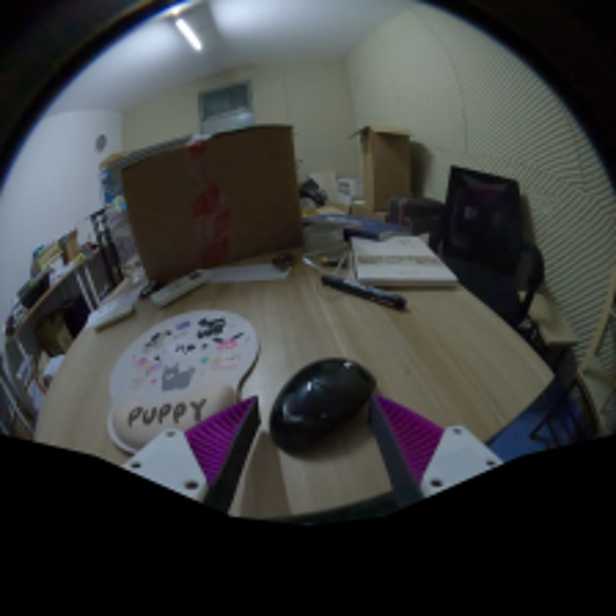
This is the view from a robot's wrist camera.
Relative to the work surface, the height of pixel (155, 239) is 11.1cm.
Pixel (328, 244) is 2.5cm above the work surface.
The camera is 18.7cm above the work surface.
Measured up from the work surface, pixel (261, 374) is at 0.0cm.
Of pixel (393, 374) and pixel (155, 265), pixel (393, 374) is lower.
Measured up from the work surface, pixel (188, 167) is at 25.4cm.
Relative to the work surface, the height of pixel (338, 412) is 2.5cm.
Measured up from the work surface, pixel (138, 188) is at 24.8cm.
